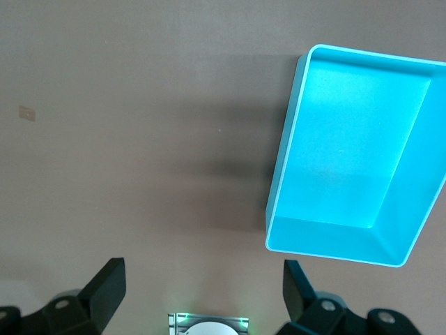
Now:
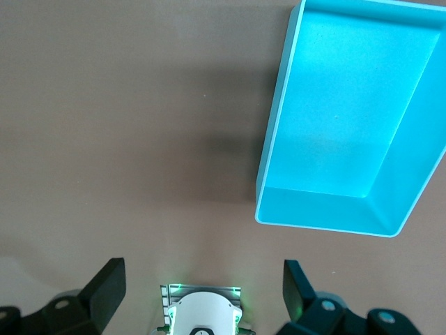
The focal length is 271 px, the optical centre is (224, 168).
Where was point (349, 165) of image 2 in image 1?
[354, 196]
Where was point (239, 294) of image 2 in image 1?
[246, 325]
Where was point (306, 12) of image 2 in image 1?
[312, 60]
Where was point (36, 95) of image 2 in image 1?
[67, 127]
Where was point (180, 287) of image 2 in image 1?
[187, 316]
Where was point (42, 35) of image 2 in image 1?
[80, 77]
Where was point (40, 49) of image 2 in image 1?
[76, 88]
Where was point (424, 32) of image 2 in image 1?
[416, 79]
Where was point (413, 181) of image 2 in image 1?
[416, 212]
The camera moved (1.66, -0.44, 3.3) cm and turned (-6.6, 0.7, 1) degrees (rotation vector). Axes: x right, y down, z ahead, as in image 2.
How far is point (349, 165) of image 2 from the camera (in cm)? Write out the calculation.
Same point in image 1: (354, 196)
Lens distortion: small
With the camera's turn undone = (354, 196) rotated by (6.6, -0.7, -1) degrees = (350, 162)
Parallax in y = 162 - 165 = -3 px, too small to triangulate
Depth by eye ≈ 49.0 cm
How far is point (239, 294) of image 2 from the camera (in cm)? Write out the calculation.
Same point in image 1: (246, 325)
Lens distortion: small
With the camera's turn undone = (246, 325) rotated by (6.6, -0.7, -1) degrees = (244, 285)
Parallax in y = 285 - 294 = -9 px, too small to triangulate
Depth by eye ≈ 66.8 cm
